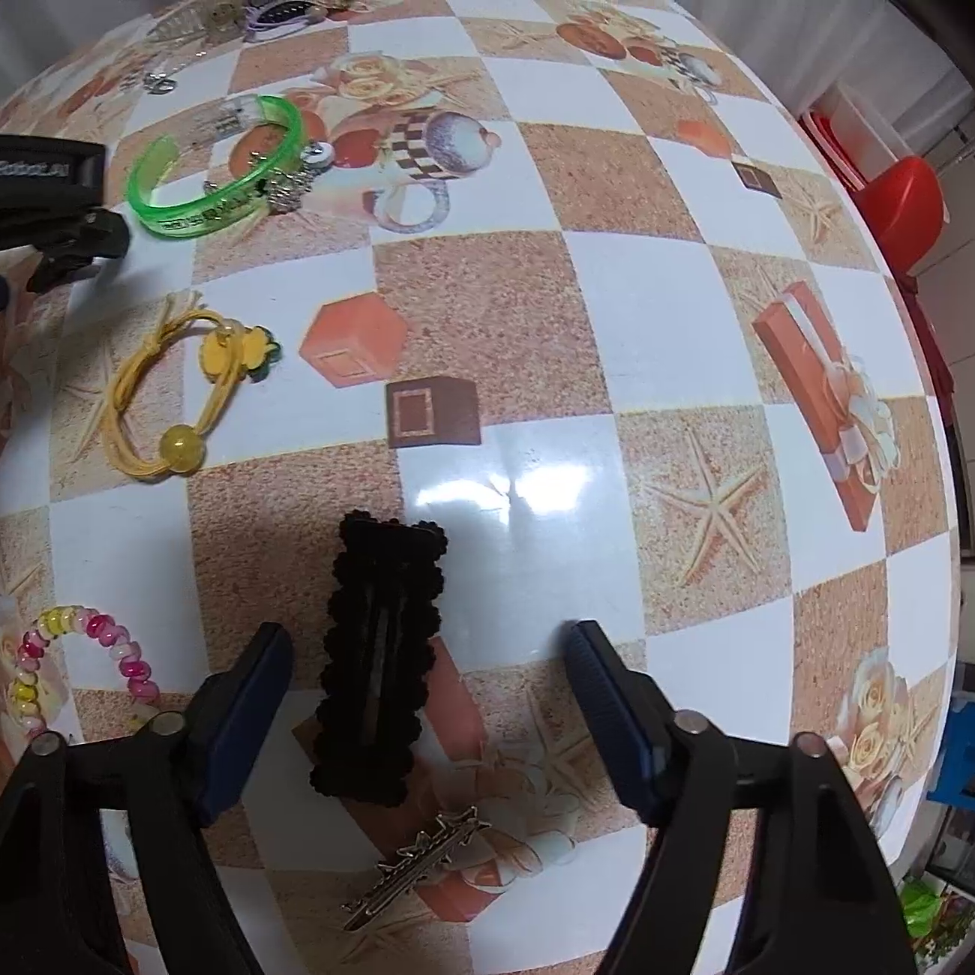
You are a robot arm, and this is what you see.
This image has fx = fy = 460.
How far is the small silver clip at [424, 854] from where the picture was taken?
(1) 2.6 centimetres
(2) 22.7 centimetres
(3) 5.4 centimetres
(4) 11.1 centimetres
(4) 11.1 centimetres

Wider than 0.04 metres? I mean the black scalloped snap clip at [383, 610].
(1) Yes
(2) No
(2) No

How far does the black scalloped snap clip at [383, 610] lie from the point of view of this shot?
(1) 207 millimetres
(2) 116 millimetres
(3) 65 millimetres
(2) 116 millimetres

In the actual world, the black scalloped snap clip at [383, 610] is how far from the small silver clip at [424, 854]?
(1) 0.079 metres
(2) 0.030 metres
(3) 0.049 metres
(1) 0.079 metres

